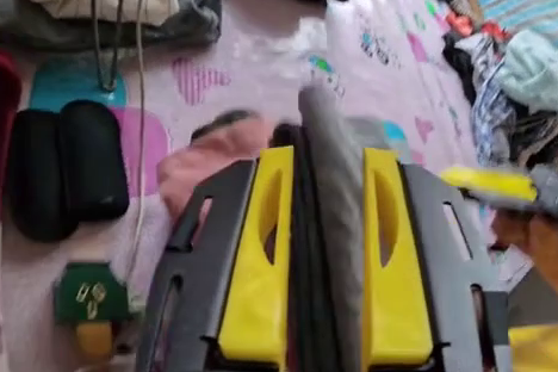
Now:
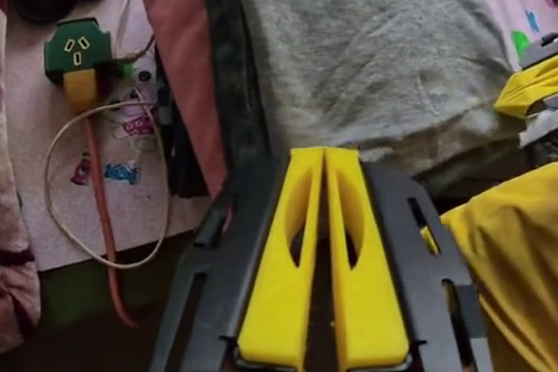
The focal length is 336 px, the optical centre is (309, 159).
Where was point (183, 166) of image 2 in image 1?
out of view
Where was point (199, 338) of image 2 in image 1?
on the gripper
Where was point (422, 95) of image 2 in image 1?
out of view
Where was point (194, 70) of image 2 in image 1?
out of view
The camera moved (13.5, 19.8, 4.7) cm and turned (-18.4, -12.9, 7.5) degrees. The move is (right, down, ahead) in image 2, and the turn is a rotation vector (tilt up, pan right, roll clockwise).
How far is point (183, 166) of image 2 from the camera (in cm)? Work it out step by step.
Same point in image 1: out of view, so can't triangulate
Depth by eye ≈ 30.7 cm
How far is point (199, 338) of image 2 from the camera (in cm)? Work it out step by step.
Same point in image 1: it moves with the camera, so can't triangulate
Depth by eye ≈ 6.3 cm
